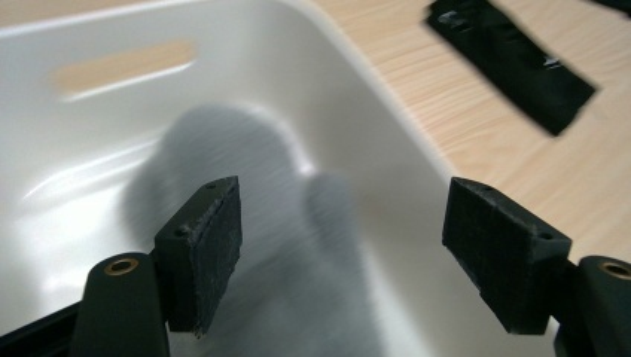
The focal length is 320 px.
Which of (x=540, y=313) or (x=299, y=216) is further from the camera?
(x=299, y=216)

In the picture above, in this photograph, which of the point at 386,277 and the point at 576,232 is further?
the point at 576,232

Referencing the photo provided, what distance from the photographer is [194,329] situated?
7.2 centimetres

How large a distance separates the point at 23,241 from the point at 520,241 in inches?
9.78

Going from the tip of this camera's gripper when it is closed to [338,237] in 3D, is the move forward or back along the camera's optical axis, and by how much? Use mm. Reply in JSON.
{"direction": "forward", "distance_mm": 113}

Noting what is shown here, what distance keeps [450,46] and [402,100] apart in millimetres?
102

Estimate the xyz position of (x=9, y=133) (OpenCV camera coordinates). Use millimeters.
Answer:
(-172, -26, 180)

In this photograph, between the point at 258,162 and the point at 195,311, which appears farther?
the point at 258,162

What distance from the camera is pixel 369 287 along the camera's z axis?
0.709 ft

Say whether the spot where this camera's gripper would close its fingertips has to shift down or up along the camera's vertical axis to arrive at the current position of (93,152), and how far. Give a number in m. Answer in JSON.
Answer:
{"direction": "up", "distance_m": 0.025}

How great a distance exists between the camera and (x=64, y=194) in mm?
204

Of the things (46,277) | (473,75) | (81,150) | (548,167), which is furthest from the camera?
(473,75)

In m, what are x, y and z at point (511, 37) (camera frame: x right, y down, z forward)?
(0.213, -0.153, 0.348)

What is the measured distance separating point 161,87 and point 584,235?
350mm

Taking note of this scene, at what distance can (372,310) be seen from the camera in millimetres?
211

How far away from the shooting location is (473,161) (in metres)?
0.278

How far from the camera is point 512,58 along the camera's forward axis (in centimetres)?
32.6

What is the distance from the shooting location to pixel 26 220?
193mm

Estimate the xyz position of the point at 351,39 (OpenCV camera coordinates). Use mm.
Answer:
(35, -135, 313)

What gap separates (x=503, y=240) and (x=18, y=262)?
242mm

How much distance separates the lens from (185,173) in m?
0.225

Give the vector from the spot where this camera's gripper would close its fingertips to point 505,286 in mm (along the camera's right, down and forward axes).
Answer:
(37, 19, -35)

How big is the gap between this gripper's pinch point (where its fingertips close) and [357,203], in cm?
12.3

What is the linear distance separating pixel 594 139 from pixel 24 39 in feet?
1.489

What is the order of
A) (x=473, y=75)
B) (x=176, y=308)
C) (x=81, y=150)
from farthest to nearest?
(x=473, y=75) → (x=81, y=150) → (x=176, y=308)

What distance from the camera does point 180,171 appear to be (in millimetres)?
225

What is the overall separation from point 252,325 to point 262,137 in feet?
0.432
